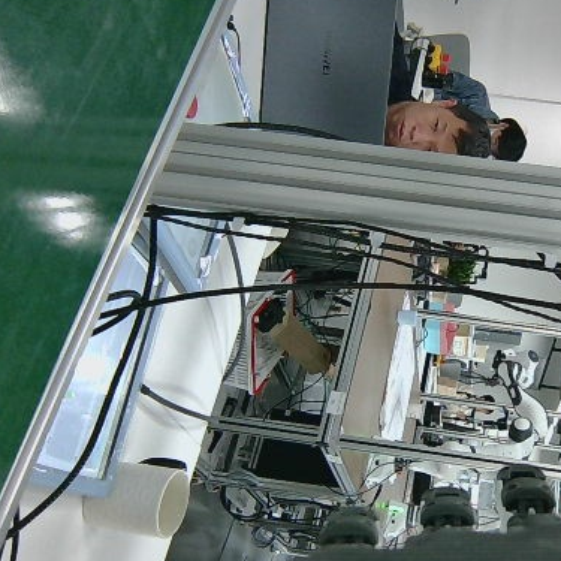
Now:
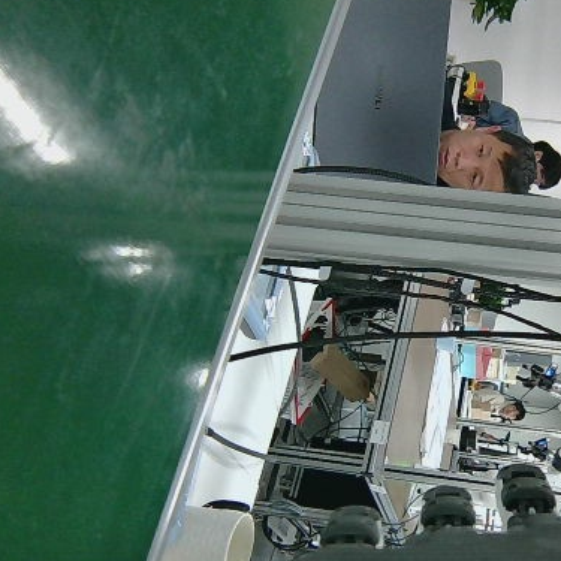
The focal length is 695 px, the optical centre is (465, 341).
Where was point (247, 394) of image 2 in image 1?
[189, 356]
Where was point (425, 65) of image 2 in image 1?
[373, 32]
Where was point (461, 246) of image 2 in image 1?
[369, 199]
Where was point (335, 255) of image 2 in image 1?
[247, 205]
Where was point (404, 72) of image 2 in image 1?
[352, 38]
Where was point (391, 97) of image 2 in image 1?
[338, 63]
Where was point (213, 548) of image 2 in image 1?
[145, 502]
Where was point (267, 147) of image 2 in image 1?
[151, 87]
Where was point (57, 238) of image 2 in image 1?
out of view
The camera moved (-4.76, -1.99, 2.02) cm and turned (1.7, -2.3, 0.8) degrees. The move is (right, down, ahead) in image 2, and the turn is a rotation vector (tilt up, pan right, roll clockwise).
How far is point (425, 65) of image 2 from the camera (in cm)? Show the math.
In image 1: (373, 32)
Lens distortion: small
With the camera's turn undone = (373, 32) rotated by (-1.7, 2.3, -0.8) degrees = (398, 59)
Disparity in x = 398 - 425 = -27 px
Pixels from centre = 398 - 465 = -67 px
Depth = (focal length · move right - pixels from centre · move ahead) / disparity = (695 · (-4.76) - (-67) · 2.02) / (-27) = (-3308.2 - (-135.34)) / (-27) = -3172.86 / (-27) = 117.5 cm
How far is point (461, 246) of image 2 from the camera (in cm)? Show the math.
In image 1: (369, 199)
Lens distortion: small
With the camera's turn undone = (369, 199) rotated by (-1.7, 2.3, -0.8) degrees = (396, 222)
Disparity in x = 396 - 461 = -65 px
Pixels from centre = 396 - 465 = -69 px
Depth = (focal length · move right - pixels from centre · move ahead) / disparity = (695 · (-4.76) - (-69) · 2.02) / (-65) = (-3308.2 - (-139.38)) / (-65) = -3168.82 / (-65) = 48.8 cm
